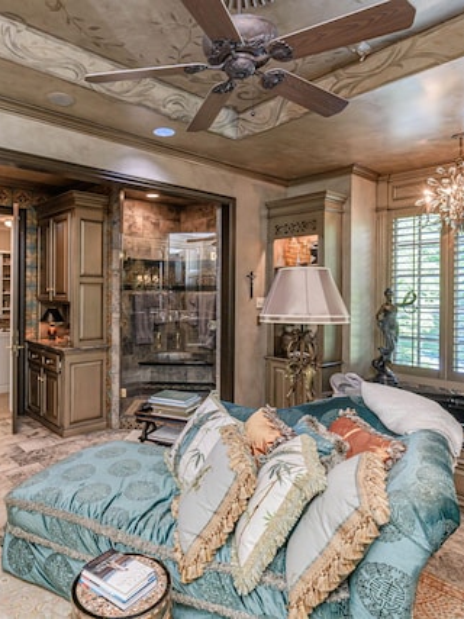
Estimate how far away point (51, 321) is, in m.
5.223
